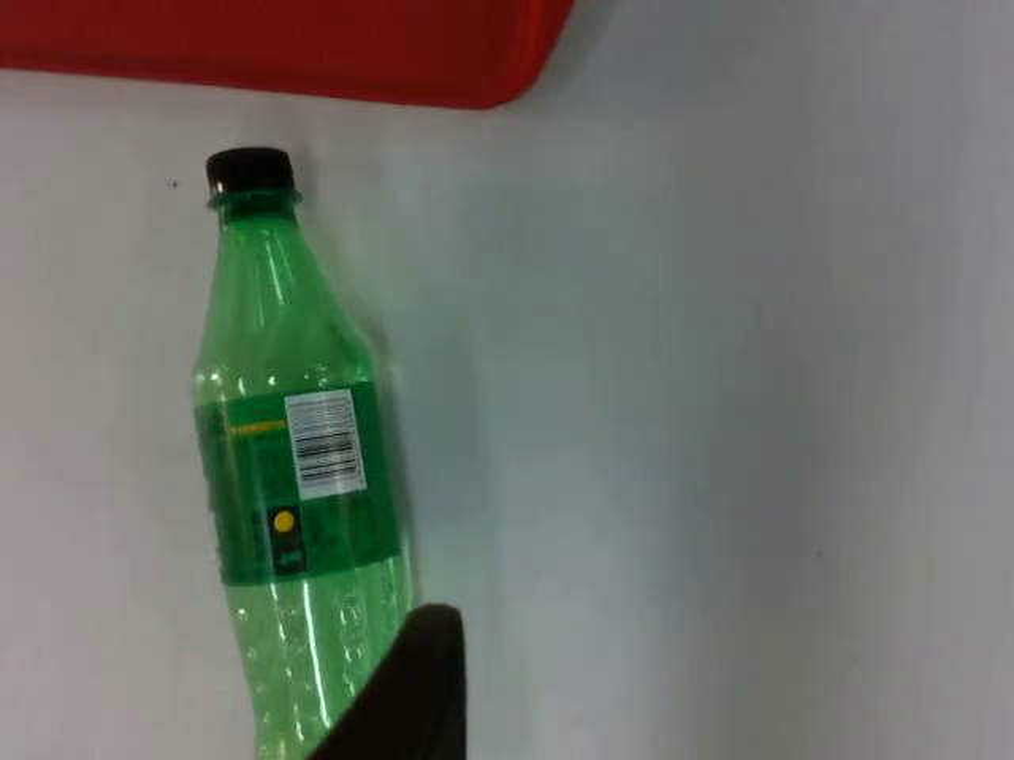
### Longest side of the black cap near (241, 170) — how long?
It measures roughly 28 mm.

